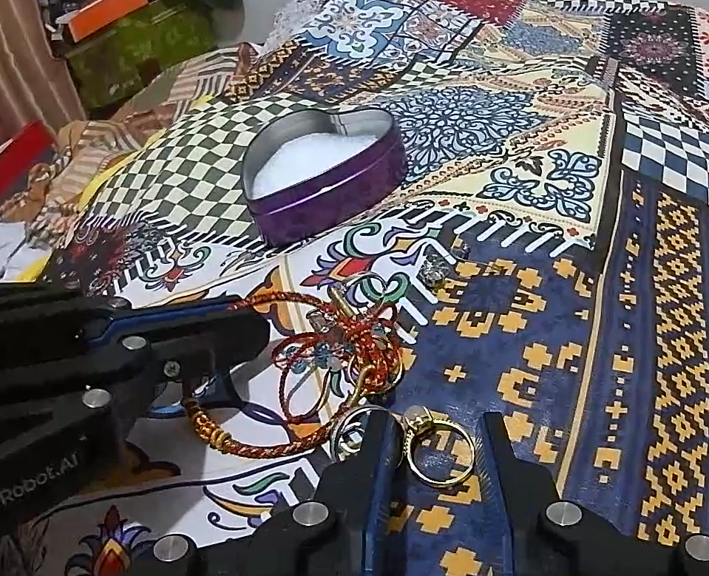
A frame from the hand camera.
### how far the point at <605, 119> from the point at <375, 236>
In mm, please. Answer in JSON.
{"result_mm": 156}

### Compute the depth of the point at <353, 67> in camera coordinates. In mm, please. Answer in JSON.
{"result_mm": 490}

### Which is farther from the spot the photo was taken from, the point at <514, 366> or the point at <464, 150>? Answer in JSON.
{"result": "point at <464, 150>"}

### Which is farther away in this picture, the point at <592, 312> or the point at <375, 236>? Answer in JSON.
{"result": "point at <375, 236>"}

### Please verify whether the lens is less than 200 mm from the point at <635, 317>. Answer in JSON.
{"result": true}

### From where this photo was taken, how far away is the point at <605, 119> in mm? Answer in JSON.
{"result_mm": 222}

